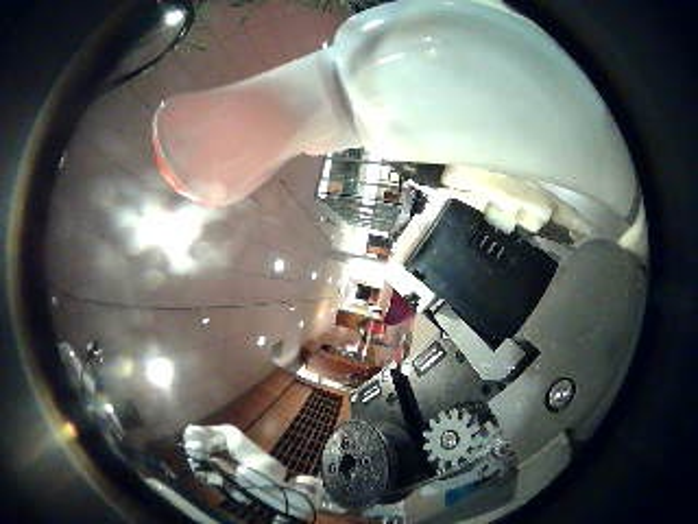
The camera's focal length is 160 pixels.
(1) Camera-to-point (241,249) range, in m?
Solution: 2.48
(2) Checking: how far is point (293,396) from my camera right now, in m?
Solution: 3.08
(3) Report the depth value at point (256,317). (in m)
Solution: 2.96
(4) What's the range from the camera to point (217,219), in m?
Solution: 1.97
(5) Give me the direct distance from point (217,219) to point (217,278). (in m)
Solution: 0.88
(6) what depth is point (217,278) at
(in m)
Solution: 2.09
(7) Of point (212,217) and point (238,361), which sits deeper in the scene?
Solution: point (238,361)
